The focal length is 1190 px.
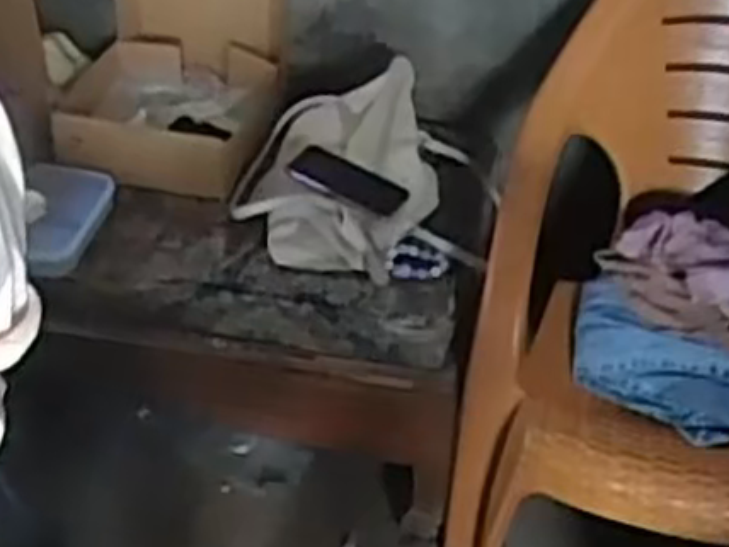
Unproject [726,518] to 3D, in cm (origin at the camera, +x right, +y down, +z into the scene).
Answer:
(41.3, 27.9, 137.9)

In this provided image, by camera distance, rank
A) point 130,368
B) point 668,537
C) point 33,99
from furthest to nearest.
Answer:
point 33,99
point 130,368
point 668,537

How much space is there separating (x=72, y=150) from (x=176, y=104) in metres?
0.227

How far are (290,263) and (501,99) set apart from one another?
0.534 meters

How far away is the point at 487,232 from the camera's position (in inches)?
66.58

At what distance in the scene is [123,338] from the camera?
1522 millimetres

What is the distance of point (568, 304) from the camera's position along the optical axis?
1637 mm

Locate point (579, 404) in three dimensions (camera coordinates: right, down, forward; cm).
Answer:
(26.8, 16.2, 149.5)

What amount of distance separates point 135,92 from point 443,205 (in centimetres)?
52.7

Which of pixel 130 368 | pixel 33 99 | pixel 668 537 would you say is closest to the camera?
pixel 668 537

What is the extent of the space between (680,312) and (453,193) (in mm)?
350

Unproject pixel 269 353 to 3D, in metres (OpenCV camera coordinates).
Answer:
(-0.119, 0.100, 1.522)

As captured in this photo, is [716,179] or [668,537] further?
[716,179]

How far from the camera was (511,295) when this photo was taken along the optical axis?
1.586 metres

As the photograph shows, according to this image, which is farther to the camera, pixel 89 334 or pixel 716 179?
pixel 716 179

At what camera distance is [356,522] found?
68.23 inches

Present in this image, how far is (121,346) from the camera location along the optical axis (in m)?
1.529

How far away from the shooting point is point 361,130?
1.664 meters

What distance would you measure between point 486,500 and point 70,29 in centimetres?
96.7

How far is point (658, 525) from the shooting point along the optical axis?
139.3 centimetres

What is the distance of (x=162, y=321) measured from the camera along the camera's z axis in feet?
4.991

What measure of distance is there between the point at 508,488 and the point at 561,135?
533 millimetres
